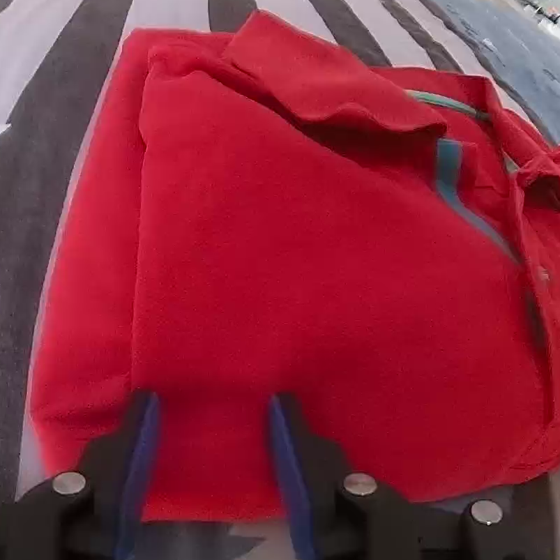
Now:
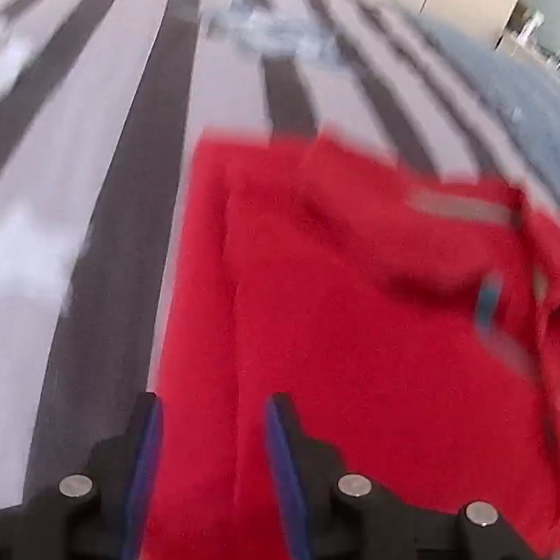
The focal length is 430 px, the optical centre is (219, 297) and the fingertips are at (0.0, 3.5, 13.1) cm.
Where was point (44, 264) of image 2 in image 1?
out of view
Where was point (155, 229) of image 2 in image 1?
[77, 120]
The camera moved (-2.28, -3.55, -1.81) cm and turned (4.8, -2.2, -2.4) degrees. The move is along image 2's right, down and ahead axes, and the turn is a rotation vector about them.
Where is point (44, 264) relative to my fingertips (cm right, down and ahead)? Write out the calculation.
Match in image 1: out of view, so can't triangulate
Depth: about 17.2 cm
Right of the camera: about -7.4 cm
Down from the camera: about -1.4 cm
Offset = (right, down, depth) - fingertips = (-7.4, -1.4, 17.2) - (0.0, 3.5, 13.1) = (-7.4, -4.9, 4.1) cm
Would closing now pinch that exact spot? no
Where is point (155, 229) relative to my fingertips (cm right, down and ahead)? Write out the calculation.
Match in image 1: (77, 120)
Lens distortion: too large to triangulate
Depth: about 19.5 cm
Right of the camera = (x - centre x) * depth / focal length = (155 - 219) * 19.5 / 430 = -2.9 cm
Down from the camera = (y - centre y) * depth / focal length = (229 - 297) * 19.5 / 430 = -3.1 cm
Offset = (right, down, depth) - fingertips = (-2.9, -3.1, 19.5) - (0.0, 3.5, 13.1) = (-2.9, -6.6, 6.4) cm
Would closing now pinch that exact spot? no
